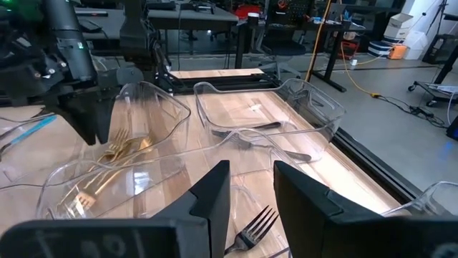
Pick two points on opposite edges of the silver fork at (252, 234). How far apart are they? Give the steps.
Physical size: about 2.5 cm
Edges: (245, 227), (259, 241)
Size in pixels = sqrt((259 - 245)^2 + (241 - 227)^2) = 20 px
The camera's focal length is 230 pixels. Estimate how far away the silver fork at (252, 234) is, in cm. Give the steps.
Depth = focal length * physical size / size in pixels = 230 * 2.5 / 20 = 28.8 cm
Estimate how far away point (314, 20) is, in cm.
237.4
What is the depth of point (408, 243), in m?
0.035
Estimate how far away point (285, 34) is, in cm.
312.9
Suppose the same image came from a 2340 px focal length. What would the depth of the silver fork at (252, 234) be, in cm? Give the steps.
Depth = focal length * physical size / size in pixels = 2340 * 2.5 / 20 = 292.5 cm
